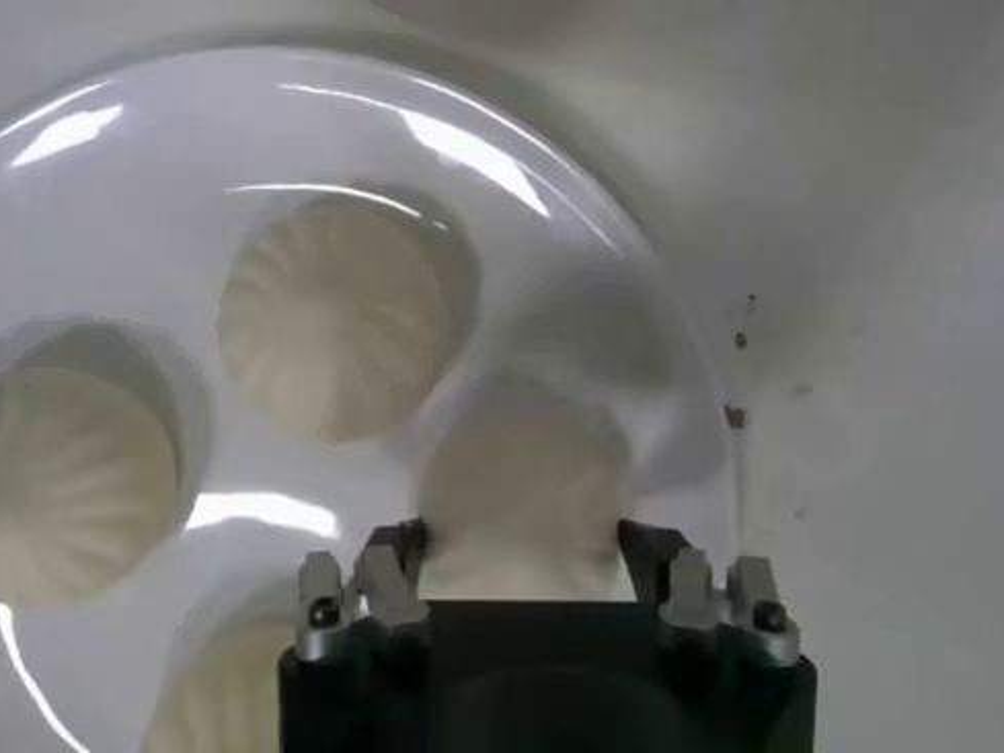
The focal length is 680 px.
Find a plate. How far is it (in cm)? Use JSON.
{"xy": [54, 255], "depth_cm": 23.4}
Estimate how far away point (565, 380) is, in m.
0.250
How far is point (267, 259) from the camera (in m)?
0.221
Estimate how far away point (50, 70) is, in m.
0.248
